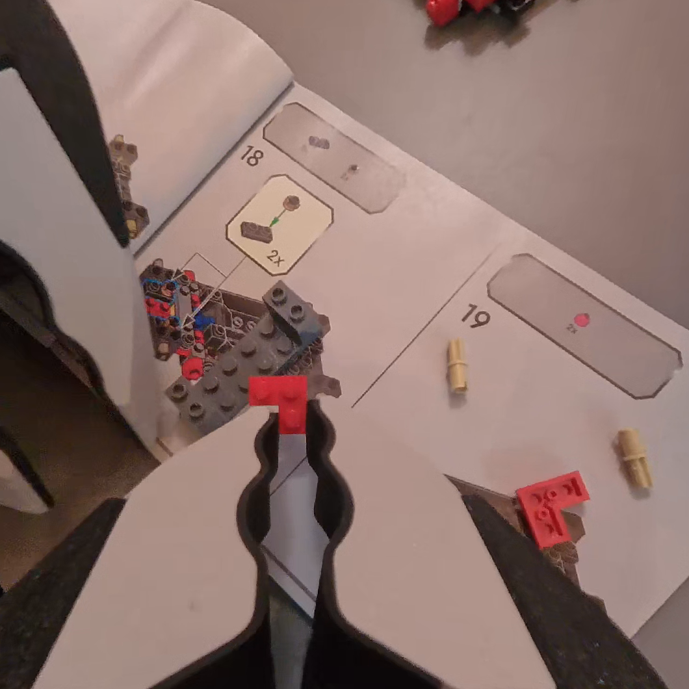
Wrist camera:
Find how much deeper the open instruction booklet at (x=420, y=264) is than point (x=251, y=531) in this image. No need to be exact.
About 3 inches further away.
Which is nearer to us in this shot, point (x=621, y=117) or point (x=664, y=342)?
Point (x=664, y=342) is closer to the camera.
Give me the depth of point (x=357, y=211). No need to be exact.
It's 7 inches away.
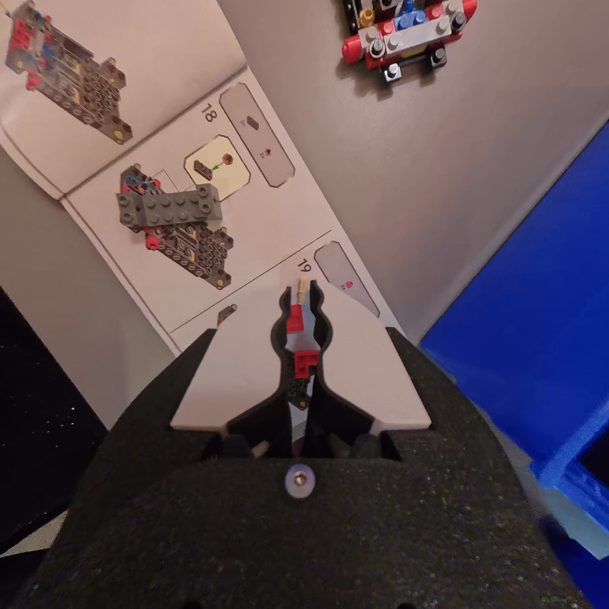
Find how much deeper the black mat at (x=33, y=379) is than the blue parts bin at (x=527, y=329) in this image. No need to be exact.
About 4 inches further away.
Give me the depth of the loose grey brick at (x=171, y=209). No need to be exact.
It's 6 inches away.
